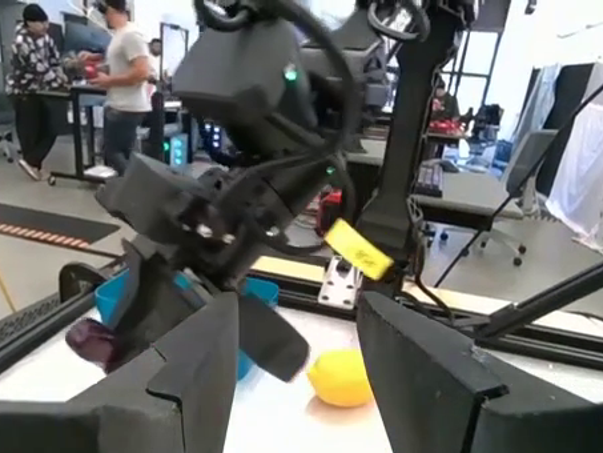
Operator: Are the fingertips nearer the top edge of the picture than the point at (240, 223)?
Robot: no
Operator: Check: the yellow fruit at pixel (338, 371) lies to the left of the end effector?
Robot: no
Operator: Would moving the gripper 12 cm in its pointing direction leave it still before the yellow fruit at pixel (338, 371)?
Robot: yes
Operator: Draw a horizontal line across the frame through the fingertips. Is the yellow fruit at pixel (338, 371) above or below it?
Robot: below
